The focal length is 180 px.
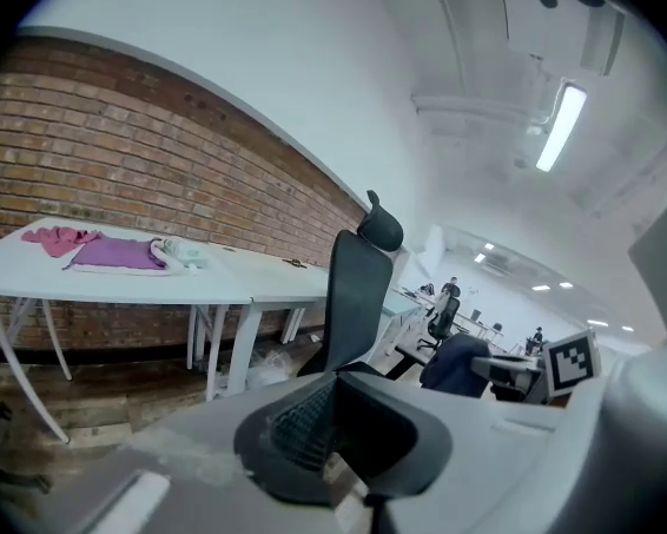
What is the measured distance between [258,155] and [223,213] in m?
0.37

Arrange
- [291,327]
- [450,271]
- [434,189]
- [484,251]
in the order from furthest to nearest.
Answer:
[450,271]
[484,251]
[434,189]
[291,327]

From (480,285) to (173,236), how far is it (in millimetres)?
6409

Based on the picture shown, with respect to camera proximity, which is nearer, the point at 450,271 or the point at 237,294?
the point at 237,294

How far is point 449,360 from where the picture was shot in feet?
0.80

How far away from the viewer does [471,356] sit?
0.23 meters

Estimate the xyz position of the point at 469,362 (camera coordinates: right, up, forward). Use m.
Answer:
(0.225, -0.151, 0.224)

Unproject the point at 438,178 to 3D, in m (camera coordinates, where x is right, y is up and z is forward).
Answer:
(1.940, 1.682, 2.908)

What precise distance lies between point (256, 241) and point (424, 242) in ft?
9.21

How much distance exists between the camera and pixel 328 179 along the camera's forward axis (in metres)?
1.29

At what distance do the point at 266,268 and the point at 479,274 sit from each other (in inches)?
236.68

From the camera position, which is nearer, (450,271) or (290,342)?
(290,342)

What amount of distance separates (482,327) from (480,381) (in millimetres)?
4904

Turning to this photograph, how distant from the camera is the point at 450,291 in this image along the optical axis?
2458 millimetres

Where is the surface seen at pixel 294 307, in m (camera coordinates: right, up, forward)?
(-0.151, -0.152, 0.657)

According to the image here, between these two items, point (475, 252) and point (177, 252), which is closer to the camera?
point (177, 252)

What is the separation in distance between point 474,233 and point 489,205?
22.84 inches

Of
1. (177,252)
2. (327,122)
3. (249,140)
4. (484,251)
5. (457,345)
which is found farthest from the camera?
(484,251)

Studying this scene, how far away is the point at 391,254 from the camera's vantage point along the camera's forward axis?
2854 mm

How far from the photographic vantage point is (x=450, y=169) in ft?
8.81

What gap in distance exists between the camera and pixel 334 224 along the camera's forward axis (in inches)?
60.49

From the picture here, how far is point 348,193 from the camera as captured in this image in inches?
57.07

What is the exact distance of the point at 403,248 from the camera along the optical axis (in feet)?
9.59
